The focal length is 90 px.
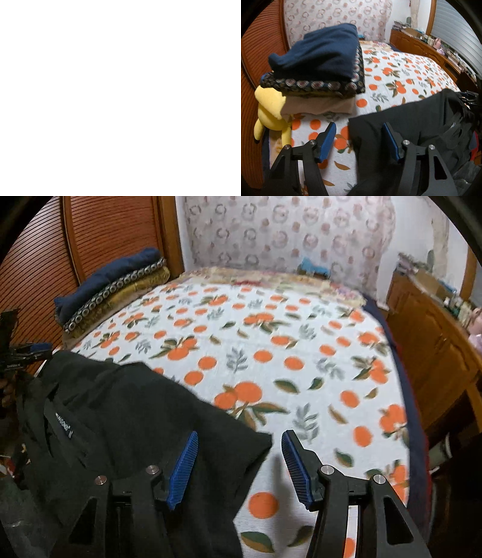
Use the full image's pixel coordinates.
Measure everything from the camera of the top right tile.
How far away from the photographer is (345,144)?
123 millimetres

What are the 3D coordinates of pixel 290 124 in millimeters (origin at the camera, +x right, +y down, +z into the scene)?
(-124, 39, 132)

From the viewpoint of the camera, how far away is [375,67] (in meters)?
0.252

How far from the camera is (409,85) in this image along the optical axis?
0.722 feet

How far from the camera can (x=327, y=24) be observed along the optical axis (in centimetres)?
123.0

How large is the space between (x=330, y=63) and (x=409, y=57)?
37.7cm

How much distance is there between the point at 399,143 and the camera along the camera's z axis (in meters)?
0.074

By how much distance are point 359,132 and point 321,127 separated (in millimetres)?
61

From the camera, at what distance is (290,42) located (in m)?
1.215

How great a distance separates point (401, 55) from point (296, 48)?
1.246ft

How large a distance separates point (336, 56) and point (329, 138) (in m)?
0.097

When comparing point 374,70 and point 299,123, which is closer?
point 299,123

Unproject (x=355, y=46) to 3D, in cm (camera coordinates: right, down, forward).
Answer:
(-0.8, -9.0, 13.2)

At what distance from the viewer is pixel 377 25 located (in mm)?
1427

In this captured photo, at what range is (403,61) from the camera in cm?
30.1

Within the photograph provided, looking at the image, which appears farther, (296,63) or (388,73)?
(388,73)

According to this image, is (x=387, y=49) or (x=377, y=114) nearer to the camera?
(x=377, y=114)

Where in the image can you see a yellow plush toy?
[269,111]

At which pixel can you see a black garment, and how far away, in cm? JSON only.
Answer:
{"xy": [414, 123], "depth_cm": 13.1}
